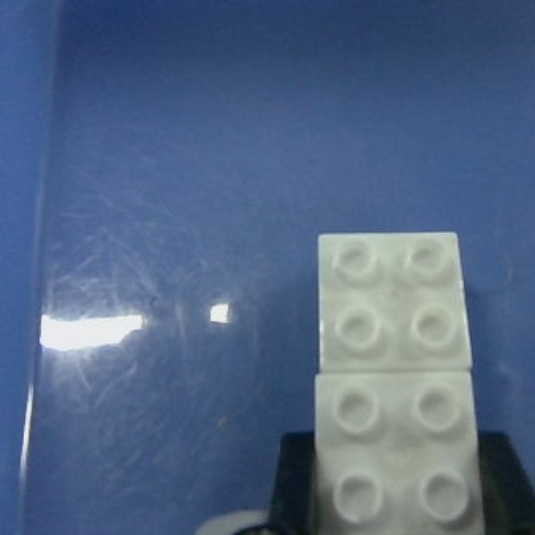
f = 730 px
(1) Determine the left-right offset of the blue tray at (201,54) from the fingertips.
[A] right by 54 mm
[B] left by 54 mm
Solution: [B] left by 54 mm
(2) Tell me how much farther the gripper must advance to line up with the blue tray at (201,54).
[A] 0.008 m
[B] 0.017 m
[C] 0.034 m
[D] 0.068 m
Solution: [D] 0.068 m
